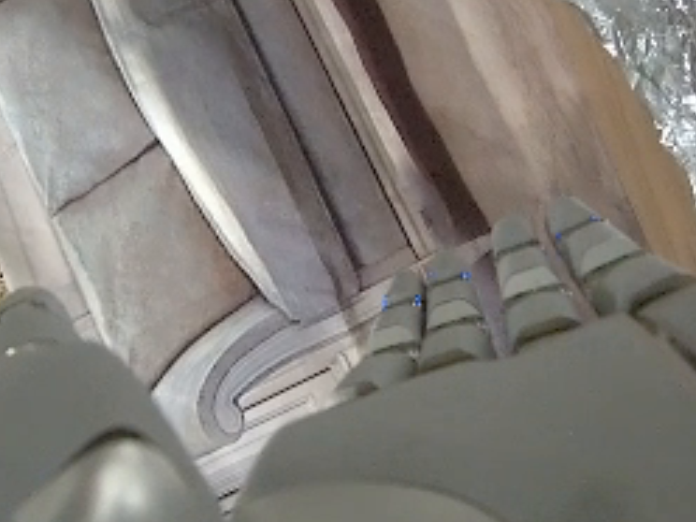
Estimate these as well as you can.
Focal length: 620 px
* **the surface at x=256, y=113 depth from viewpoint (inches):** 22.1
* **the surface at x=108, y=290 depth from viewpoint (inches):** 24.2
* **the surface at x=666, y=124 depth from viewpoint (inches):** 14.7
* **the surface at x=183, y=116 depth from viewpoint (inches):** 22.2
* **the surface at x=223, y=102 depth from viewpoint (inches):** 22.2
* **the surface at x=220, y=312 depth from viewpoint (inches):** 23.3
